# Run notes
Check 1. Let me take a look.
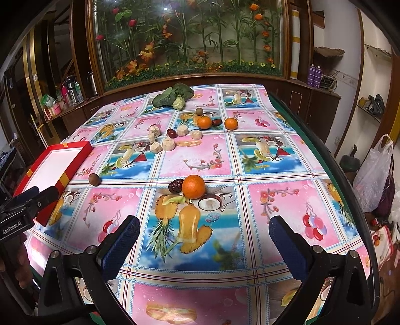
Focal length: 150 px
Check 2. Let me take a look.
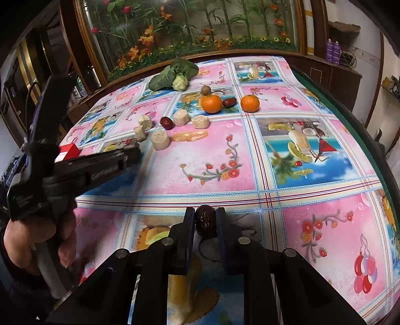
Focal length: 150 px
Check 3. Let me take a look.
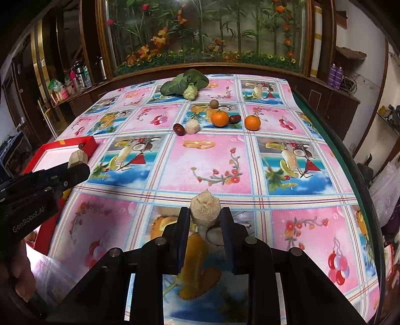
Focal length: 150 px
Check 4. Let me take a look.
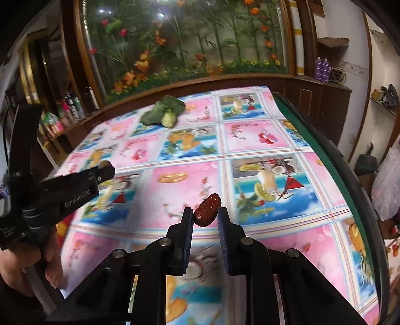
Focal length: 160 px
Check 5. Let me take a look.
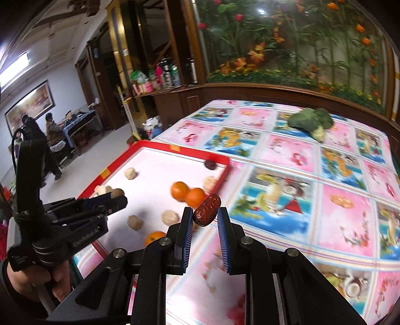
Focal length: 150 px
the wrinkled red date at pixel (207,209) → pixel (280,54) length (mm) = 1337
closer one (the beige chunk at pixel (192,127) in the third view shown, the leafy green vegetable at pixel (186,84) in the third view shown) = beige chunk
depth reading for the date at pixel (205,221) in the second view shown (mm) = 108
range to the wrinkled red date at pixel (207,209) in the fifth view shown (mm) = 122
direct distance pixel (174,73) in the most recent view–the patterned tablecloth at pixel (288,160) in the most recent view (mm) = 1701
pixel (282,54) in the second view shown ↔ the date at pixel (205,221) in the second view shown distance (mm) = 1302
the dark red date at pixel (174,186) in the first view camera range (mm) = 224
